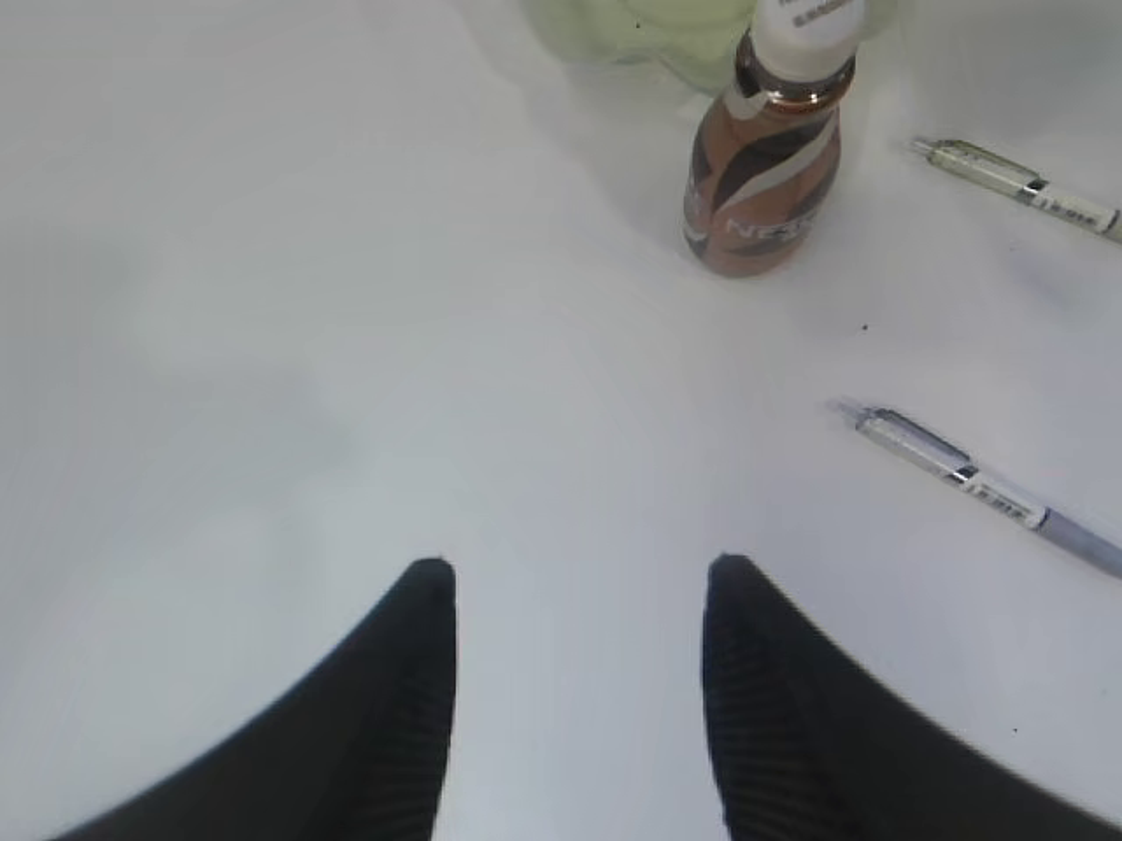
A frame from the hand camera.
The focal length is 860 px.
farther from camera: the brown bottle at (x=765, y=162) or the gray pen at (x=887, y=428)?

Of the brown bottle at (x=765, y=162) and the gray pen at (x=887, y=428), the one farther from the camera is the gray pen.

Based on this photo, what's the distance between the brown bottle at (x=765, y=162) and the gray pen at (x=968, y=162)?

Taking depth into account, the brown bottle at (x=765, y=162) and the gray pen at (x=968, y=162) are 15.2cm apart.

